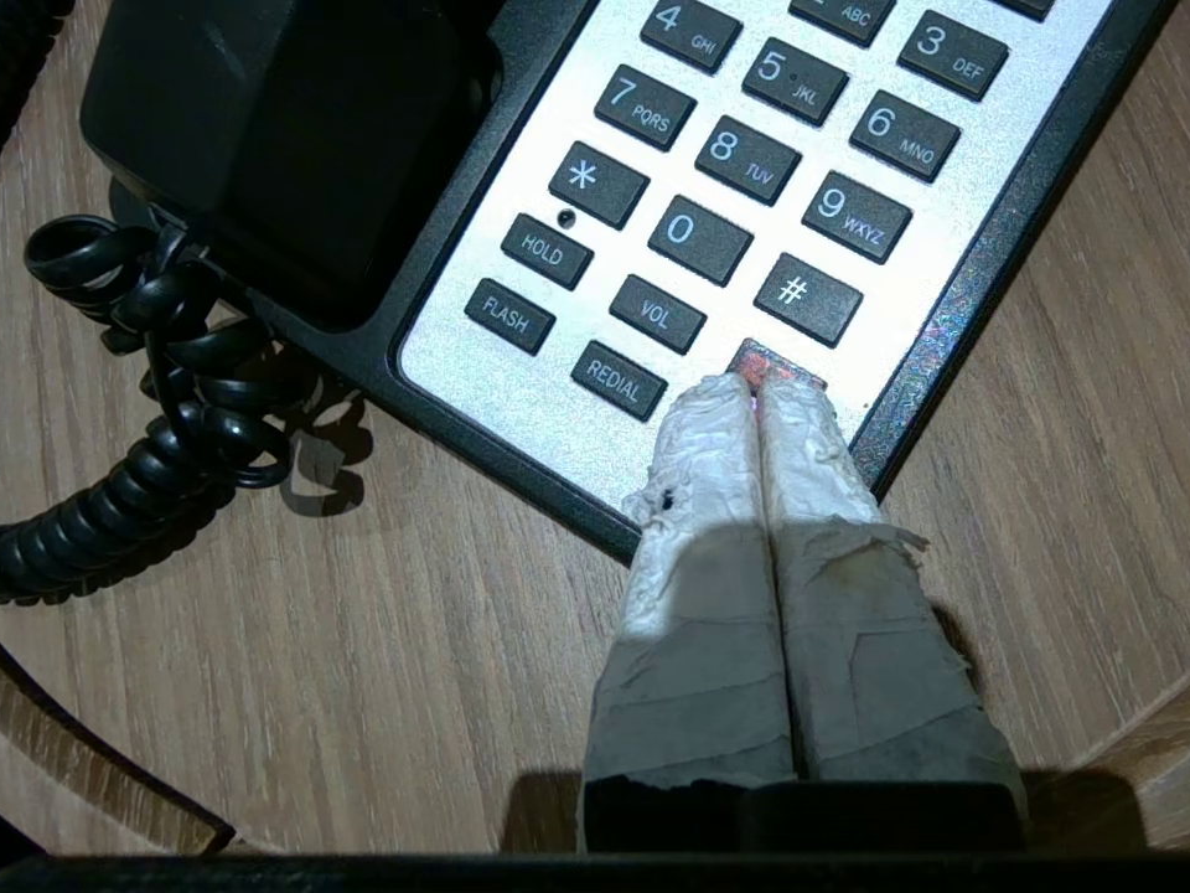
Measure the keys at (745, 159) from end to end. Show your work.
True size ≈ 1.5 cm
Edges: (707, 140), (787, 180)
Size in pixels = √((787 - 707)² + (180 - 140)²) = 89 px
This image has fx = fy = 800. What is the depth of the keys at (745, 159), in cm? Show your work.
Distance = focal length × true size / size in pixels = 800 × 1.5 / 89 = 13.5 cm
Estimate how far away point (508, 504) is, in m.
0.160
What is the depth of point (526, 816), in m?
0.149
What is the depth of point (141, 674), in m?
0.161
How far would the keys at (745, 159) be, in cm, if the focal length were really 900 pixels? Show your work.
Distance = focal length × true size / size in pixels = 900 × 1.5 / 89 = 15.2 cm
